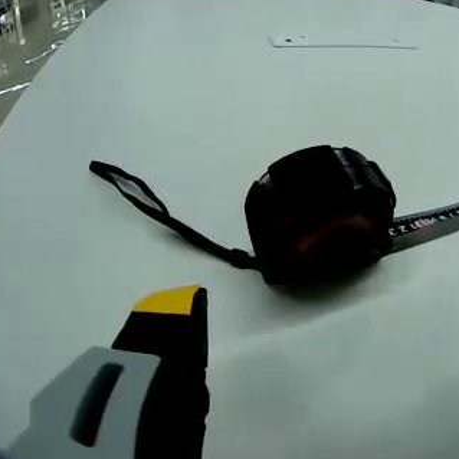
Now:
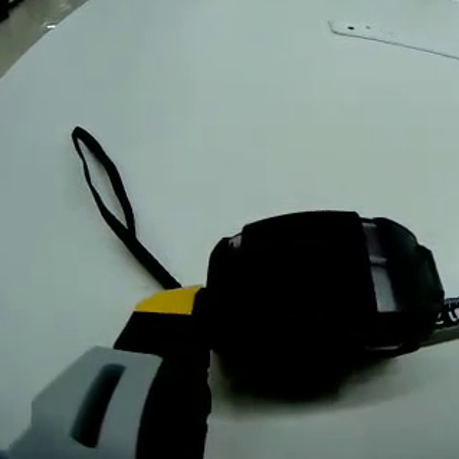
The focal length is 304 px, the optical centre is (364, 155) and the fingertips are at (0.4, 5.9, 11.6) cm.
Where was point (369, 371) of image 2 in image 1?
[357, 276]
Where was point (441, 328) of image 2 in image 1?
[405, 235]
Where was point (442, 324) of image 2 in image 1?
[406, 231]
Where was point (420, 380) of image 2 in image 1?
[398, 278]
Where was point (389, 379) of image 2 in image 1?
[372, 278]
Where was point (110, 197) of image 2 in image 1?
[142, 202]
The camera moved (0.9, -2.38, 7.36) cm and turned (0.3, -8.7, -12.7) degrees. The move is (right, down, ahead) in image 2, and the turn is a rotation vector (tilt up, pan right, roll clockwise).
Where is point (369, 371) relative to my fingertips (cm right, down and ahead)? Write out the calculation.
In image 1: (357, 276)
Lens distortion: too large to triangulate
Estimated depth ≈ 12.2 cm
Right of the camera ≈ 0.2 cm
Down from the camera ≈ 10.7 cm
From the fingertips = (right, down, depth) − fingertips = (0.2, 10.7, 12.2) − (0.4, 5.9, 11.6) = (-0.2, 4.8, 0.6) cm
Between the fingers? no
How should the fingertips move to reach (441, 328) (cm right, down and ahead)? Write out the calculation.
In image 1: (405, 235)
Lens distortion: too large to triangulate
Estimated depth ≈ 14.1 cm
Right of the camera ≈ 4.1 cm
Down from the camera ≈ 9.4 cm
From the fingertips = (right, down, depth) − fingertips = (4.1, 9.4, 14.1) − (0.4, 5.9, 11.6) = (3.7, 3.5, 2.5) cm
Between the fingers? no
